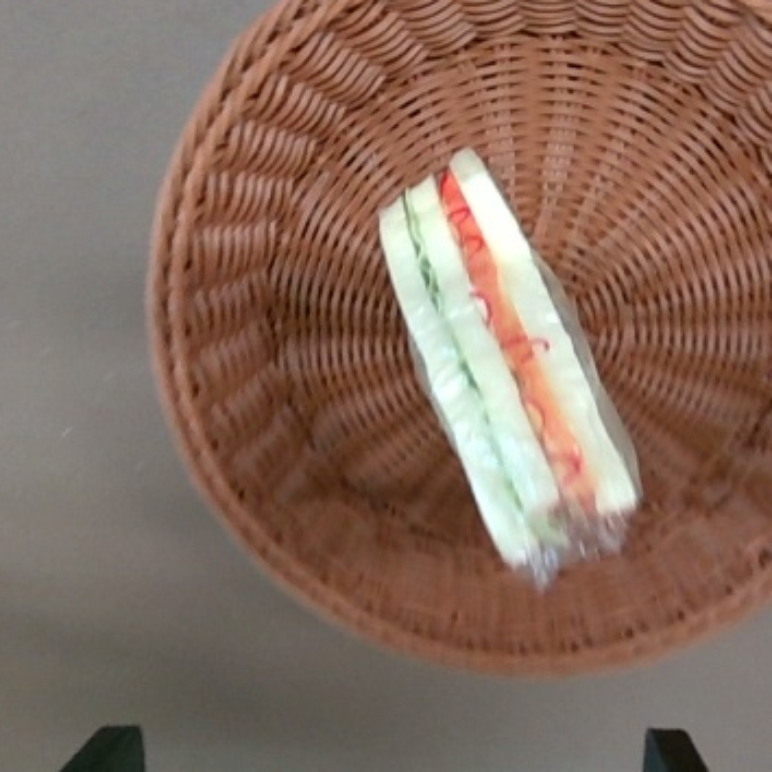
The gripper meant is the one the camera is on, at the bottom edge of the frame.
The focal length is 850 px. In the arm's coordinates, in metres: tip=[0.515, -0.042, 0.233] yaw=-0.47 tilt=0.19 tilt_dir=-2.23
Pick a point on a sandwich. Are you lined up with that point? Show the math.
Sandwich: at (511, 363)
Going straight down, the gripper lands at: (450, 408)
Error right in the image ≈ 0.024 m
Error up in the image ≈ 0.043 m
Image right, in the arm's axes = (cos(yaw), sin(yaw)) = (cos(-0.47), sin(-0.47)) = (0.892, -0.453)
Image up, in the arm's axes = (-sin(yaw), cos(yaw)) = (0.453, 0.892)
Move = error right × image right + error up × image up = 0.024 × (0.892, -0.453) + 0.043 × (0.453, 0.892) = (0.041, 0.027) m
Goal = tip + move = (0.515, -0.042) + (0.041, 0.027) = (0.556, -0.015) m
Distance to move = √(0.041² + 0.027²) = 0.049 m
Lined up (within 0.02 m)? 0.049 ≥ 0.02, so no
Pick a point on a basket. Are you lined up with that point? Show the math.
Basket: at (742, 221)
Going straight down, the gripper lands at: (450, 408)
Error right in the image ≈ 0.118 m
Error up in the image ≈ 0.081 m
Image right, in the arm's axes = (cos(yaw), sin(yaw)) = (cos(-0.47), sin(-0.47)) = (0.892, -0.453)
Image up, in the arm's axes = (-sin(yaw), cos(yaw)) = (0.453, 0.892)
Move = error right × image right + error up × image up = 0.118 × (0.892, -0.453) + 0.081 × (0.453, 0.892) = (0.142, 0.019) m
Goal = tip + move = (0.515, -0.042) + (0.142, 0.019) = (0.657, -0.023) m
Distance to move = √(0.142² + 0.019²) = 0.143 m
Lined up (within 0.02 m)? 0.143 ≥ 0.02, so no
